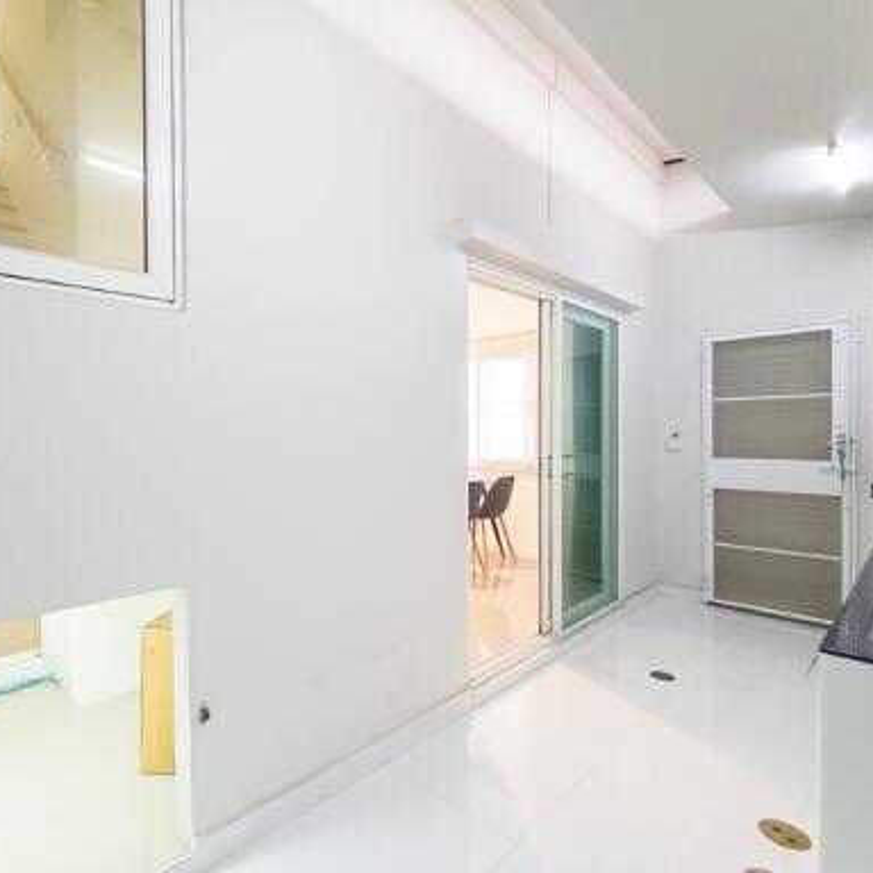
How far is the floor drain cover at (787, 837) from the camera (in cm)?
189.0
